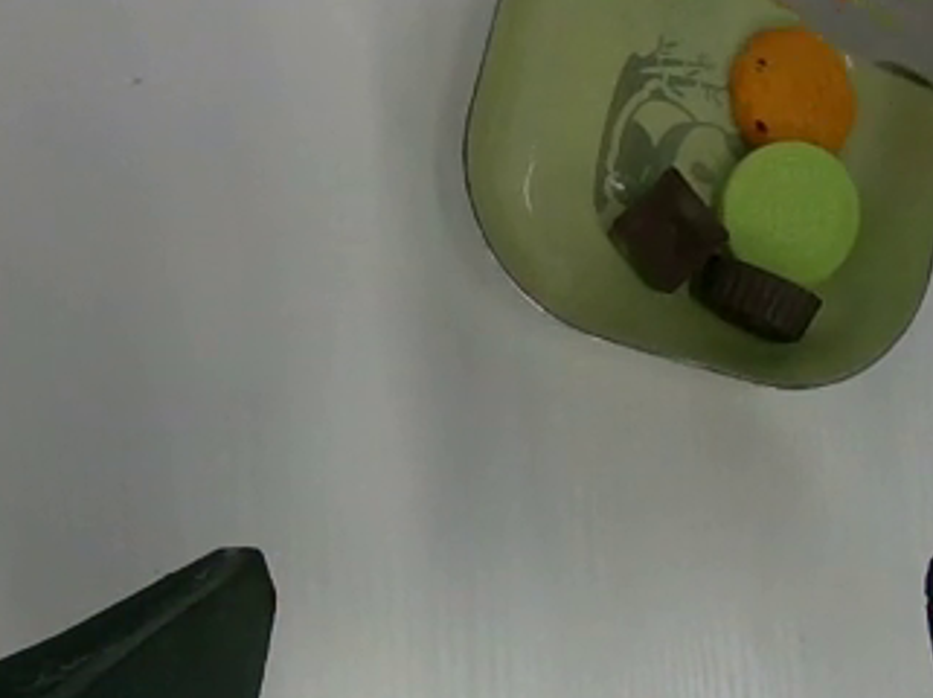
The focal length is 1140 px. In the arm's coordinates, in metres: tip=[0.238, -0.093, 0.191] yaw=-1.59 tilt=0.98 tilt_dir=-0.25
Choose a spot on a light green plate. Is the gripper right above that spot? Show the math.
Light green plate: pixel (629, 7)
Where the gripper would land: (400, 546)
Offset right in the picture ~ 0.064 m
Offset up in the picture ~ 0.156 m
Picture right, in the arm's axes = (cos(yaw), sin(yaw)) = (cos(-1.59), sin(-1.59)) = (-0.019, -1.000)
Picture up, in the arm's axes = (-sin(yaw), cos(yaw)) = (1.000, -0.019)
Move = offset right * picture right + offset up * picture up = 0.064 * (-0.019, -1.000) + 0.156 * (1.000, -0.019) = (0.155, -0.067) m
Target = tip + move = (0.238, -0.093) + (0.155, -0.067) = (0.393, -0.160) m
Distance to move = sqrt(0.155**2 + (-0.067)**2) = 0.169 m
Lined up (within 0.02 m)? 0.169 >= 0.02, so no
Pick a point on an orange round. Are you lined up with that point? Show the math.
Orange round: pixel (789, 85)
Where the gripper would land: (400, 546)
Offset right in the picture ~ 0.113 m
Offset up in the picture ~ 0.136 m
Picture right, in the arm's axes = (cos(yaw), sin(yaw)) = (cos(-1.59), sin(-1.59)) = (-0.019, -1.000)
Picture up, in the arm's axes = (-sin(yaw), cos(yaw)) = (1.000, -0.019)
Move = offset right * picture right + offset up * picture up = 0.113 * (-0.019, -1.000) + 0.136 * (1.000, -0.019) = (0.134, -0.116) m
Target = tip + move = (0.238, -0.093) + (0.134, -0.116) = (0.372, -0.209) m
Distance to move = sqrt(0.134**2 + (-0.116)**2) = 0.177 m
Lined up (within 0.02 m)? 0.177 >= 0.02, so no
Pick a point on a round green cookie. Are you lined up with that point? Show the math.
Round green cookie: pixel (789, 196)
Where the gripper would land: (400, 546)
Offset right in the picture ~ 0.111 m
Offset up in the picture ~ 0.101 m
Picture right, in the arm's axes = (cos(yaw), sin(yaw)) = (cos(-1.59), sin(-1.59)) = (-0.019, -1.000)
Picture up, in the arm's axes = (-sin(yaw), cos(yaw)) = (1.000, -0.019)
Move = offset right * picture right + offset up * picture up = 0.111 * (-0.019, -1.000) + 0.101 * (1.000, -0.019) = (0.099, -0.113) m
Target = tip + move = (0.238, -0.093) + (0.099, -0.113) = (0.337, -0.206) m
Distance to move = sqrt(0.099**2 + (-0.113)**2) = 0.150 m
Lined up (within 0.02 m)? 0.150 >= 0.02, so no
